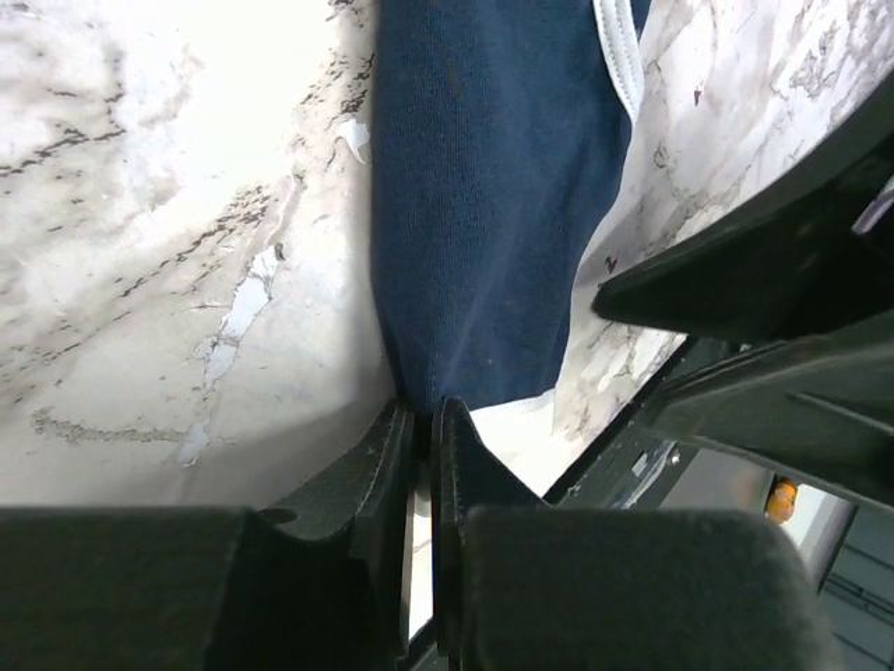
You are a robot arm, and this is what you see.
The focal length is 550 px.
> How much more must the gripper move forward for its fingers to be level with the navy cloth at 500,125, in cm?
3.4
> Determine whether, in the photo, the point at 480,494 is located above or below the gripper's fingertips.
below
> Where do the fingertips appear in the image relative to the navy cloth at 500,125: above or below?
below
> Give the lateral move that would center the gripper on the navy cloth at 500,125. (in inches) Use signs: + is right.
+0.7
